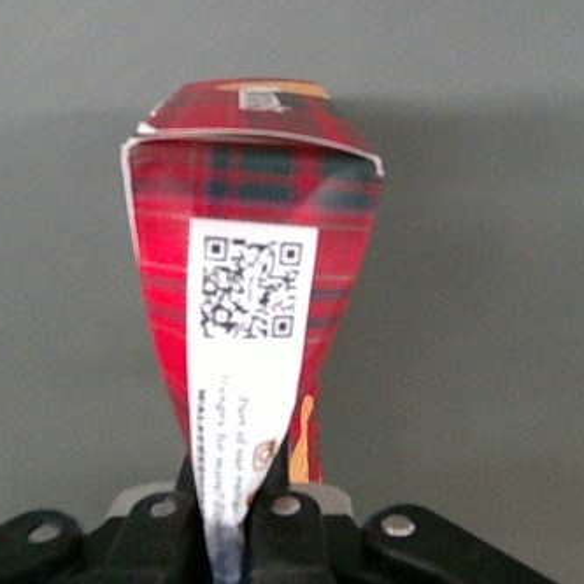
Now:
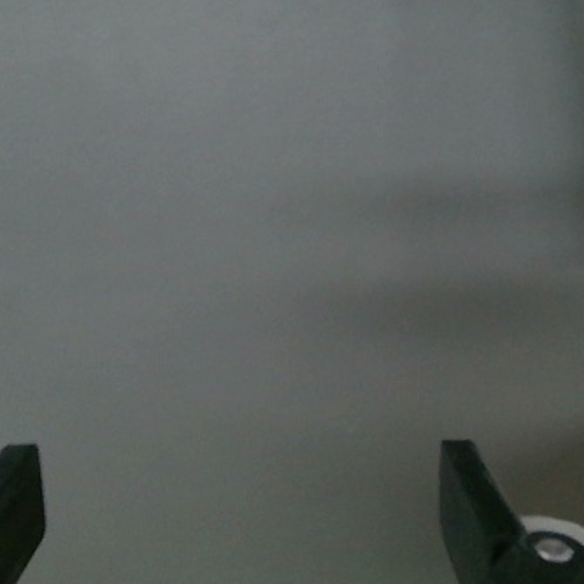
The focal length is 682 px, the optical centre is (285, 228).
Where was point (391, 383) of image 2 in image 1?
out of view
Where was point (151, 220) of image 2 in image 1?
out of view
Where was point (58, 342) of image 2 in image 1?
out of view
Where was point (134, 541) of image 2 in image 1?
out of view
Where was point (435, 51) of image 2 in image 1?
[439, 73]
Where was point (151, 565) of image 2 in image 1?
out of view
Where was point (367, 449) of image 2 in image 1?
out of view
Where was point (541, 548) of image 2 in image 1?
on the gripper
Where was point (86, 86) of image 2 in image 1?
out of view
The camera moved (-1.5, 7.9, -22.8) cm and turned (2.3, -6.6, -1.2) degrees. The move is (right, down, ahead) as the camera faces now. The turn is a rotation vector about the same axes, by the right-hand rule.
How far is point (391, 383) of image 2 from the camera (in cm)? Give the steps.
Same point in image 1: out of view, so can't triangulate
Depth by eye ≈ 56.3 cm
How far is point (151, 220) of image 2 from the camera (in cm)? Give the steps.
Same point in image 1: out of view, so can't triangulate
Depth by eye ≈ 53.9 cm
